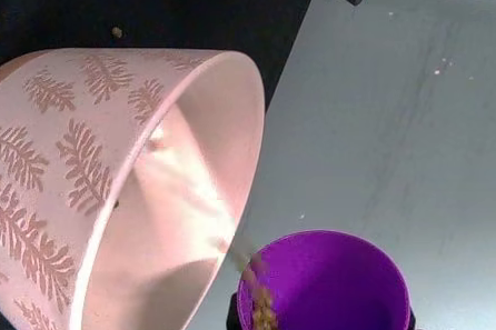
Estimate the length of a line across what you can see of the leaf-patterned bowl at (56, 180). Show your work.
Actual size ≈ 13.6 cm
Edge pixels: (4, 65), (215, 276)
Size in pixels = sqrt((215 - 4)^2 + (276 - 65)^2) = 298 px
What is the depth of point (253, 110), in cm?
20.7
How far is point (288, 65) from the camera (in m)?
0.824
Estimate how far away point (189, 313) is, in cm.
21.0
